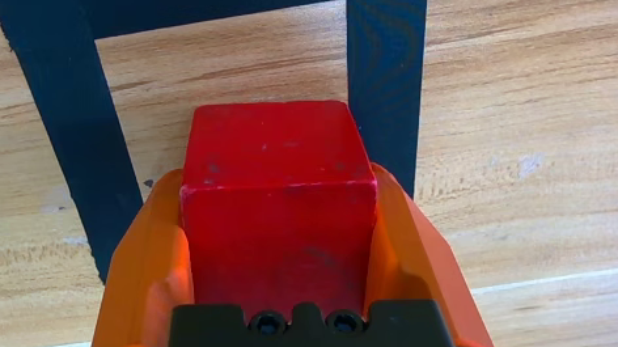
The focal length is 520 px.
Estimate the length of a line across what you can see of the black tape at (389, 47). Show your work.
Actual span ≈ 2.0 cm
Endpoints: (347, 47), (423, 47)
Apparent span = 423 − 347 = 76 px
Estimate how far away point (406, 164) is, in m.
0.152
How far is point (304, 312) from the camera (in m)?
0.083
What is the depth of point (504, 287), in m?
0.184
